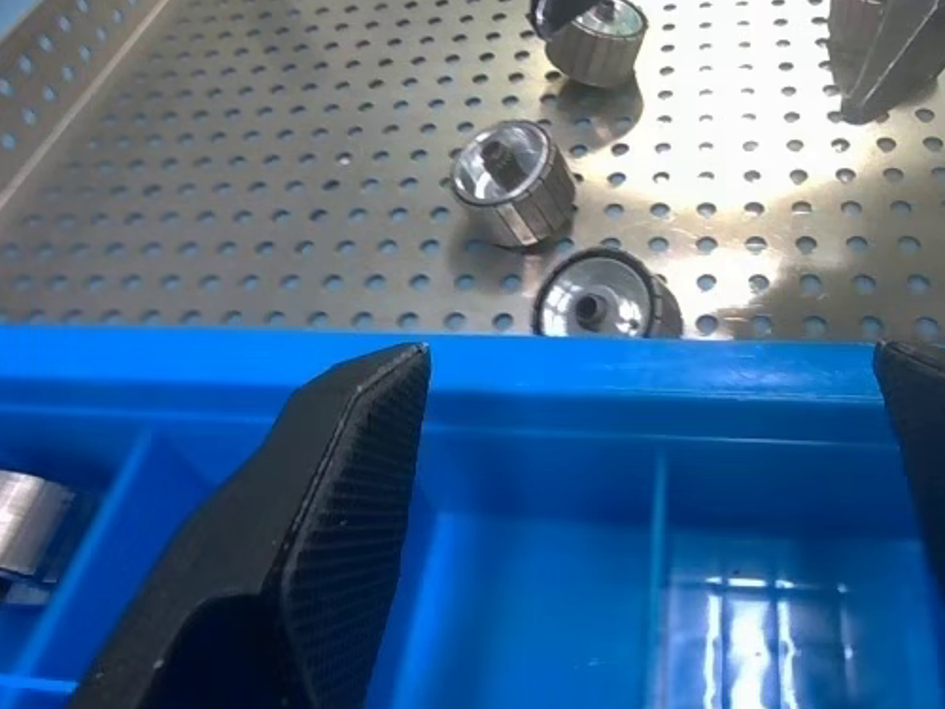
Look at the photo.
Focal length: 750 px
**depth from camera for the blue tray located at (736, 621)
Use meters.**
0.158 m.

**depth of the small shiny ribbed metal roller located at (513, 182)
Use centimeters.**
24.2 cm.

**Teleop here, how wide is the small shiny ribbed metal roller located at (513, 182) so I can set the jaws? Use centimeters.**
3.4 cm.

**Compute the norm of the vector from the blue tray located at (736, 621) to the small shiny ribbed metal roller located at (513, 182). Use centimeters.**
14.6 cm.

